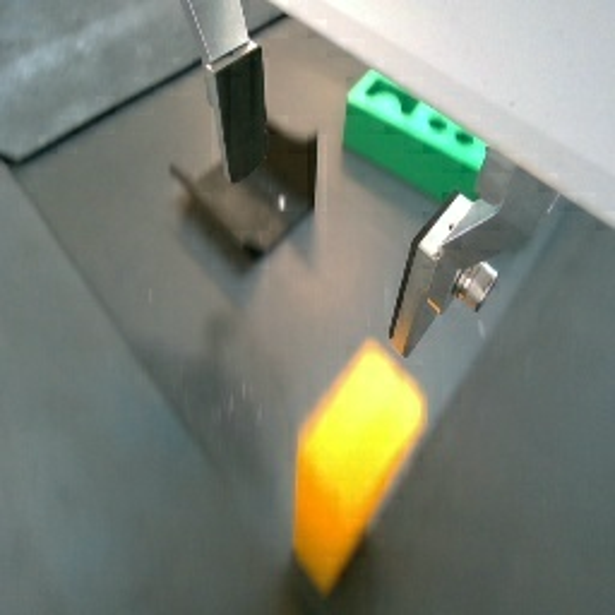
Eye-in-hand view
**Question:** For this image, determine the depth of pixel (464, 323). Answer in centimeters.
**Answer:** ~36.2cm

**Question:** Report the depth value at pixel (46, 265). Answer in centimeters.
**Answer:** ~34.9cm

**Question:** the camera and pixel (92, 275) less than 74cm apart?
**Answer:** Yes

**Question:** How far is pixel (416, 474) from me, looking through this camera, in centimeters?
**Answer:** ~27.8cm

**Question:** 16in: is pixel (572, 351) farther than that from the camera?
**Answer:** No

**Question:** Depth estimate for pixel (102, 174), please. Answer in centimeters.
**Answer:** ~45.3cm

